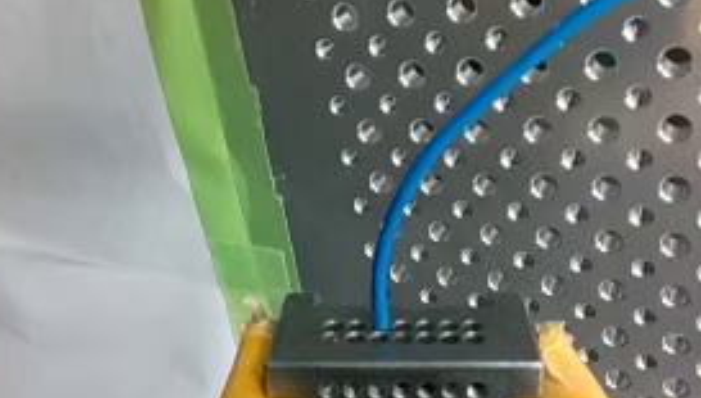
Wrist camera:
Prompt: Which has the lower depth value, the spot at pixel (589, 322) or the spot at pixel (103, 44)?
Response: The spot at pixel (589, 322)

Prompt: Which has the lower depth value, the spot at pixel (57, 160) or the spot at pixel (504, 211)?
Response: The spot at pixel (504, 211)

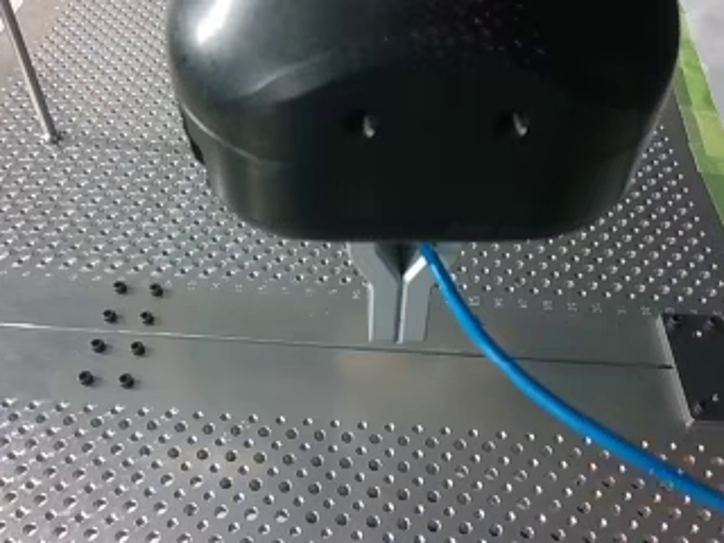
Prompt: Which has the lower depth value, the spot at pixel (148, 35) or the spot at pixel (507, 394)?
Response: The spot at pixel (507, 394)

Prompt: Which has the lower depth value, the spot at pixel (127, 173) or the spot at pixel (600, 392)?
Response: The spot at pixel (600, 392)

